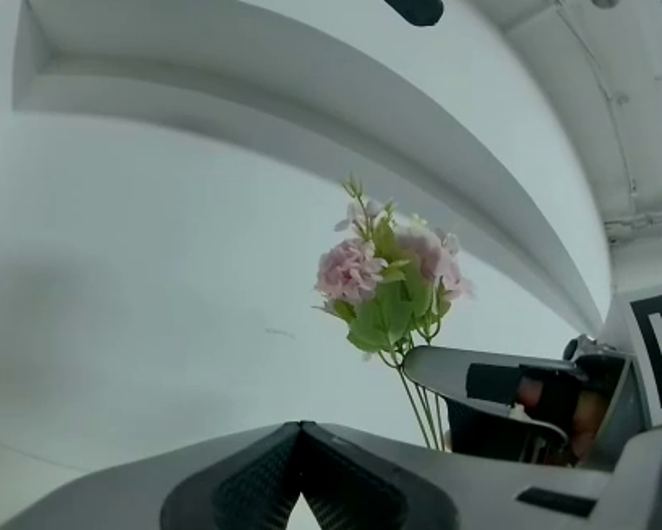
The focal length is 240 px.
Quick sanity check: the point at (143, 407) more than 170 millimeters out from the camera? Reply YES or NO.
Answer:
YES
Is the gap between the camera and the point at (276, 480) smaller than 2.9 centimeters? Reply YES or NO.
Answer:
NO
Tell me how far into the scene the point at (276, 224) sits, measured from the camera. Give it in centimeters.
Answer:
Its depth is about 38 centimeters.
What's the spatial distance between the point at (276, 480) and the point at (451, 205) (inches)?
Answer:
Close to 27 inches.
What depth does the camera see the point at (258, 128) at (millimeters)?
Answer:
The camera is 392 millimeters from the point at (258, 128).
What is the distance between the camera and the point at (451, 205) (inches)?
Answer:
Approximately 25 inches.
